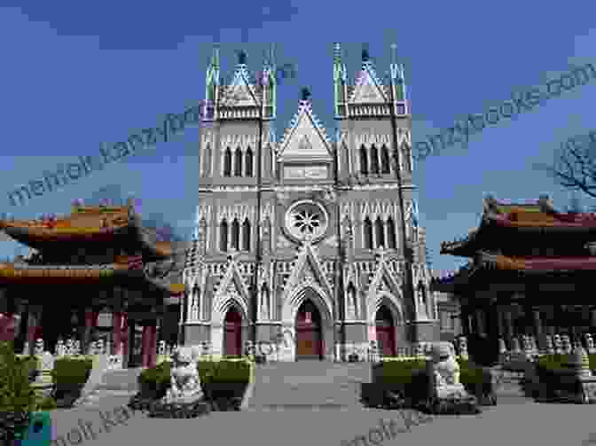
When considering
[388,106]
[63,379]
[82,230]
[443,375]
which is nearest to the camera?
[443,375]

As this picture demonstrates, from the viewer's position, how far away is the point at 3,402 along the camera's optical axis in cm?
613

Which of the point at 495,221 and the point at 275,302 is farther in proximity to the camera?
the point at 275,302

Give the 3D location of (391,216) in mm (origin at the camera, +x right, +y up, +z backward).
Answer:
(6427, 426, -30531)

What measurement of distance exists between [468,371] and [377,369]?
2.82 metres

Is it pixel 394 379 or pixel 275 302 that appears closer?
pixel 394 379

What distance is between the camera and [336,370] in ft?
65.8

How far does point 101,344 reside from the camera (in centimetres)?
1825

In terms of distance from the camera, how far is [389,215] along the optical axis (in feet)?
100

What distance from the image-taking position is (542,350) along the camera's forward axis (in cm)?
1973

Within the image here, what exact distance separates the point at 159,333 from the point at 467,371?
2357 centimetres

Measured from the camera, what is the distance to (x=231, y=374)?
1309 centimetres

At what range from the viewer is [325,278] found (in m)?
28.8

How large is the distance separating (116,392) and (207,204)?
1645 cm

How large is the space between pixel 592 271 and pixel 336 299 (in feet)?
45.4

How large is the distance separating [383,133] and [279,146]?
781 cm

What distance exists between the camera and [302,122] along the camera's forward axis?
34438 millimetres

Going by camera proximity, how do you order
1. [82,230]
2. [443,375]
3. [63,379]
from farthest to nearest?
1. [82,230]
2. [63,379]
3. [443,375]

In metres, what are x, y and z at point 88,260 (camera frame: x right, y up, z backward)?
(-10.44, -1.85, -22.12)

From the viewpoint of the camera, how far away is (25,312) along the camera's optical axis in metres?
20.9

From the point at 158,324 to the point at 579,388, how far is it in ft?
67.4

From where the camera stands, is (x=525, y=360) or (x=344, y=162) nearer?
(x=525, y=360)

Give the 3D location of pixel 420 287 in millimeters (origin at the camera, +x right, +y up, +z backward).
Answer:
(7747, -4083, -28031)
